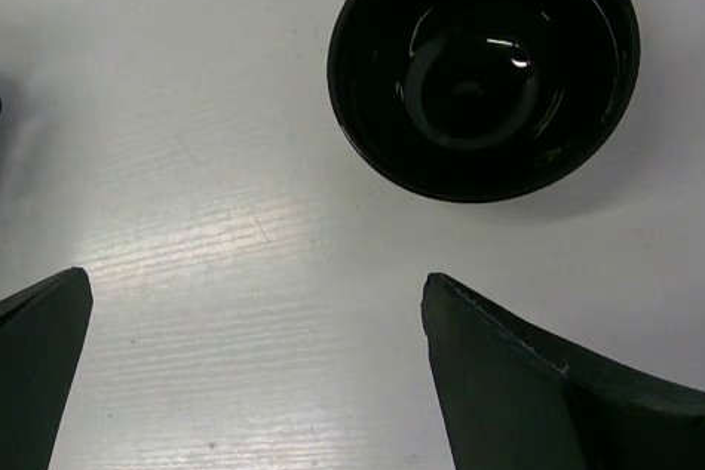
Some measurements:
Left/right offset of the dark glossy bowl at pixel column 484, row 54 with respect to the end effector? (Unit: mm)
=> Right 99 millimeters
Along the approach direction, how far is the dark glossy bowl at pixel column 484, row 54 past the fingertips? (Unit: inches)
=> Approximately 5.6 inches
